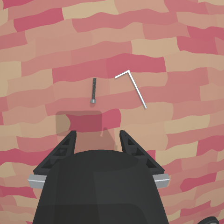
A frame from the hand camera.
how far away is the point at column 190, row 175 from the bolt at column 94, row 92 Around 27.0 cm.
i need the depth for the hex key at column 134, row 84 Around 27.6 cm.
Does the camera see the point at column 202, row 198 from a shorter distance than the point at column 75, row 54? No.
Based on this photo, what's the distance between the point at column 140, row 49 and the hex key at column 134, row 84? Around 6.4 cm.
